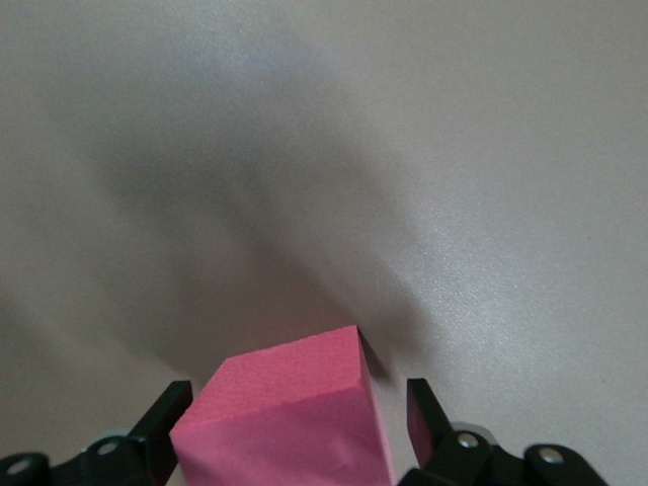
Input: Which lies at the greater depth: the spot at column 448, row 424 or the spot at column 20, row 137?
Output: The spot at column 20, row 137.
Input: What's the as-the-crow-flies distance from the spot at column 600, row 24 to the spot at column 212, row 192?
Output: 168 millimetres.
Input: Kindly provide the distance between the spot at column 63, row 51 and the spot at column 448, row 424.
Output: 204 millimetres.
